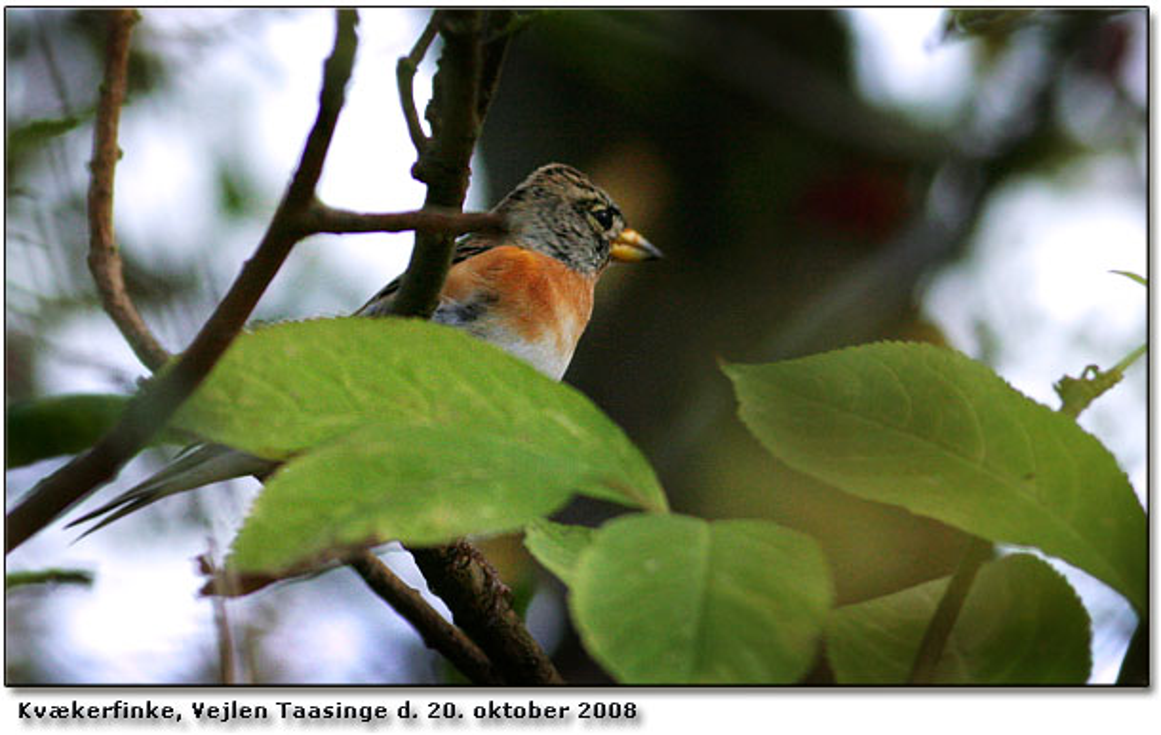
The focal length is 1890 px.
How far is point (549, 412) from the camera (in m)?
0.176
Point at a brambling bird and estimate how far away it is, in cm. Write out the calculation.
Location: (474, 301)
Edges: (92, 530), (623, 216)
Size in pixels = sqrt((623 - 92)^2 + (530 - 216)^2) = 617 px
Physical size ≈ 13.3 cm
Depth = focal length * physical size / size in pixels = 1890 * 13.3 / 617 = 40.7 cm
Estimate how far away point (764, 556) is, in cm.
17.0
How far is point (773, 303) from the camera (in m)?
0.507
